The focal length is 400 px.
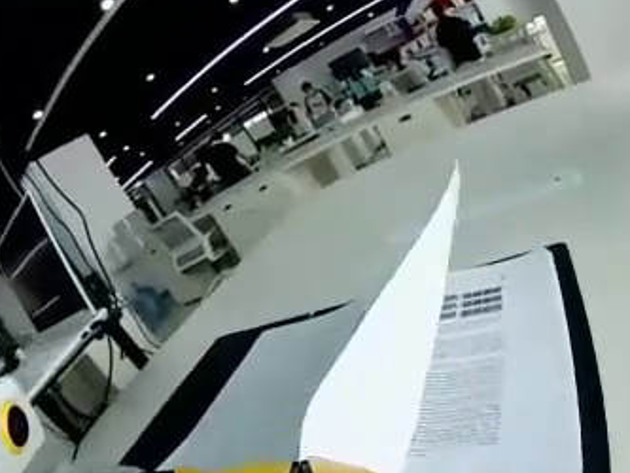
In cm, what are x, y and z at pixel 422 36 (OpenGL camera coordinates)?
(136.0, 252.9, -445.4)

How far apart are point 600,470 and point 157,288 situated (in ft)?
12.983

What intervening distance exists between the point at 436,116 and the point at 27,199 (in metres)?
2.172

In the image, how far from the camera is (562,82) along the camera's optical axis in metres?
2.566

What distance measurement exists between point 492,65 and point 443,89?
47.3cm

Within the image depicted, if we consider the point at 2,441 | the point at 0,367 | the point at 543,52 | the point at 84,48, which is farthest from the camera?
the point at 84,48

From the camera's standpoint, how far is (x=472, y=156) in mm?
717

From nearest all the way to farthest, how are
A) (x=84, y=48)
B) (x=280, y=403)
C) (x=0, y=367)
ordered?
(x=280, y=403)
(x=0, y=367)
(x=84, y=48)

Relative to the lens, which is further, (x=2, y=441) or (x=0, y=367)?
(x=0, y=367)

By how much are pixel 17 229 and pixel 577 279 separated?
0.820 m

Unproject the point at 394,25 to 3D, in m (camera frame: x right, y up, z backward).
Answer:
(1.023, 2.696, -4.509)

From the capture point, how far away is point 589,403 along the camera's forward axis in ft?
0.569

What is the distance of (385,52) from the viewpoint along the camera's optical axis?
462.3 centimetres

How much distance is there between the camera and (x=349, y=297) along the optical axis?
1.550 feet

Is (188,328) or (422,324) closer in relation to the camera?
(422,324)

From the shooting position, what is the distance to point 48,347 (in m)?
0.597

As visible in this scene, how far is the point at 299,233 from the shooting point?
88.5 centimetres

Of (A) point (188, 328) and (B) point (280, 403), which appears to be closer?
(B) point (280, 403)

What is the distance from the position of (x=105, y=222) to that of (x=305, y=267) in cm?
413.5

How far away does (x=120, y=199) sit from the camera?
435.1cm

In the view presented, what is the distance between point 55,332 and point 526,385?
2.497 feet

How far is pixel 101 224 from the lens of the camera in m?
4.018

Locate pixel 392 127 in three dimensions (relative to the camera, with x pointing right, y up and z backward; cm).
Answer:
(47.5, 67.1, -235.8)
